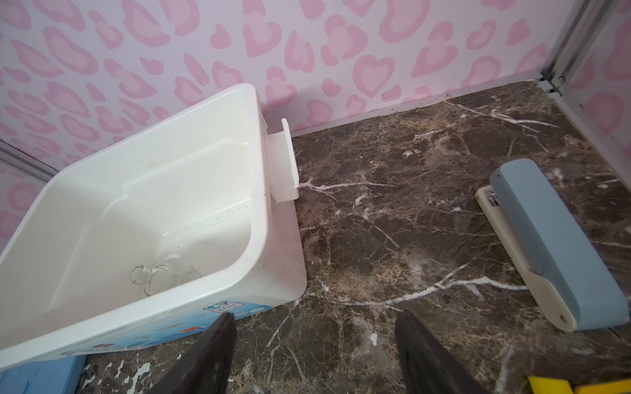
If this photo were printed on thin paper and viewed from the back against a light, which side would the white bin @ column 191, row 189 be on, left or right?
right
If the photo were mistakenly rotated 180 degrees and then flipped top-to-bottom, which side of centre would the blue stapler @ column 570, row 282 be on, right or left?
left
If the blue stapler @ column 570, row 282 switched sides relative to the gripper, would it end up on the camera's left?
yes
